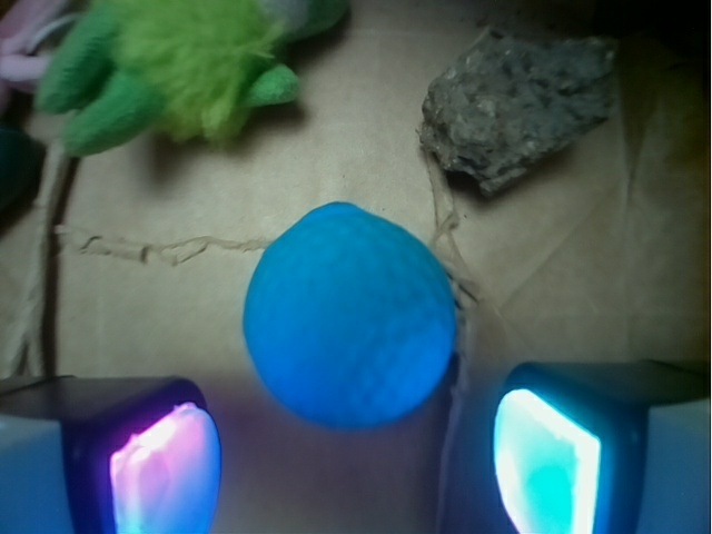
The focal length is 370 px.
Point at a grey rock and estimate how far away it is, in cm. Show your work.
Location: (516, 106)
Opposite edges: (432, 152), (602, 38)
Size in the image = √((602 − 432)² + (152 − 38)²) = 205 px
True size ≈ 3.9 cm
Distance = focal length × true size / size in the image = 370 × 3.9 / 205 = 7.0 cm
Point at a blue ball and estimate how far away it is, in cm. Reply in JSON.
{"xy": [350, 316], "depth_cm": 5.7}
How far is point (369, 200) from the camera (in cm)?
9.4
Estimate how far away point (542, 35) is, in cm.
9.2
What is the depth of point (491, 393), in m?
0.090
